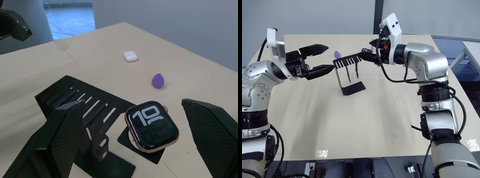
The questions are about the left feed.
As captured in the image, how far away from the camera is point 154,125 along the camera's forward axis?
11.3 cm

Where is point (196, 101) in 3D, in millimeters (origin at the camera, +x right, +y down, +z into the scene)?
(49, 8, 94)

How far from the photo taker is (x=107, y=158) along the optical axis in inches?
10.71

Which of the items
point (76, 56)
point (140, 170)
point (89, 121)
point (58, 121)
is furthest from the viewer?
point (76, 56)

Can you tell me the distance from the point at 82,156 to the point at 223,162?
10.08 inches

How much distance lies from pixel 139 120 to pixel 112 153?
0.636 feet

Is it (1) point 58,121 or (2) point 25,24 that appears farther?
(2) point 25,24

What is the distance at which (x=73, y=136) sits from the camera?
0.263ft

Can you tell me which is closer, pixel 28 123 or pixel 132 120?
pixel 132 120

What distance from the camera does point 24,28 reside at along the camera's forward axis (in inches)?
7.06

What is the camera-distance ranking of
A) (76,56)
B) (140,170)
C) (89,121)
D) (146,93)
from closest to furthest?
1. (89,121)
2. (140,170)
3. (146,93)
4. (76,56)

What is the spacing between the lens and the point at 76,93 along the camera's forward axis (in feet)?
0.54

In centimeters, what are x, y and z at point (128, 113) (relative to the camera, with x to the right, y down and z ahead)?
(0.7, 2.1, 12.3)

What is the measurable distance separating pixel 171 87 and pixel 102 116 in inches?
12.66

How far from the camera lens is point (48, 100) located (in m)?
0.17

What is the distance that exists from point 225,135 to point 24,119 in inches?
15.85

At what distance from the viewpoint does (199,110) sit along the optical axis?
8.4cm

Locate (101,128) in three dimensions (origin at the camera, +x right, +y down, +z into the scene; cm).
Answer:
(-1.8, 4.0, 14.4)

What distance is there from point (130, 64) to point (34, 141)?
0.48 meters

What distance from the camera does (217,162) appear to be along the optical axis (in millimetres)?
69

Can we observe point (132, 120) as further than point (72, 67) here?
No

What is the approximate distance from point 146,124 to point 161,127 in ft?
0.04

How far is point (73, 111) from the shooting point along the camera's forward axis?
0.08 meters
